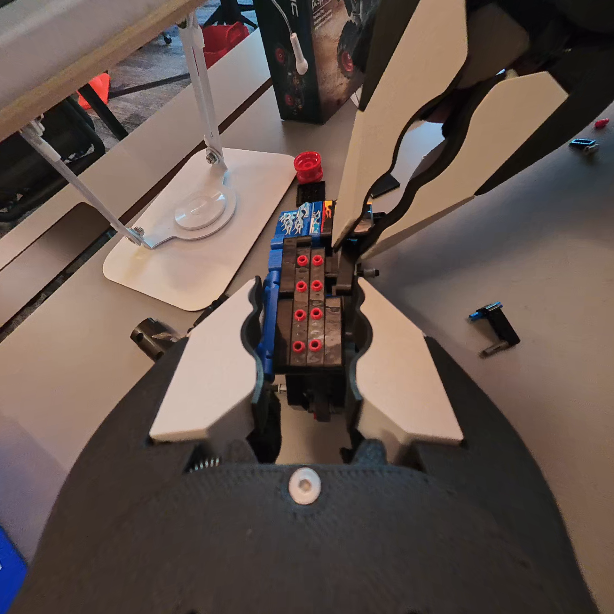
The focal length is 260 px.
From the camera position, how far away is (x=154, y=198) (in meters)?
0.34

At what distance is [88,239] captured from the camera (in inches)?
12.95

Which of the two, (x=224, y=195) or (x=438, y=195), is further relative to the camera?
(x=224, y=195)

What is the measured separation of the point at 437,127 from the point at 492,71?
234 millimetres

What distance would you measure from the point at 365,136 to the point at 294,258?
6.5 cm

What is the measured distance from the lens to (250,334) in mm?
101

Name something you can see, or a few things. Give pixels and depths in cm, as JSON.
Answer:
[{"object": "box", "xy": [315, 56], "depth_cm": 28.2}, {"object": "lego model", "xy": [309, 312], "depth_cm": 12.8}, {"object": "blue bin", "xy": [10, 564], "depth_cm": 17.1}, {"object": "table", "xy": [555, 409], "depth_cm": 16.2}]

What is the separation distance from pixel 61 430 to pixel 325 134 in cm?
41.8

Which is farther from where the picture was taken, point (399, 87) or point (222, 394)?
point (399, 87)

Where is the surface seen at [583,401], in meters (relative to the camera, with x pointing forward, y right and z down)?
(0.162, 0.173, 0.059)

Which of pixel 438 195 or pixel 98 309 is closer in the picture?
pixel 438 195

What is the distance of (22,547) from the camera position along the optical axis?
0.605ft

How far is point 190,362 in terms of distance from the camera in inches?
3.20

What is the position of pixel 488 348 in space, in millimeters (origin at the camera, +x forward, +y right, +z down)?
(180, 127, 29)

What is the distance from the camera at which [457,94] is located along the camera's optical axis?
122 mm

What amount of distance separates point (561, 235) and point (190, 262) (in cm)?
33.9

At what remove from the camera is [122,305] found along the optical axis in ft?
0.88

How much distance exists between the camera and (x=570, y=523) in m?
0.14
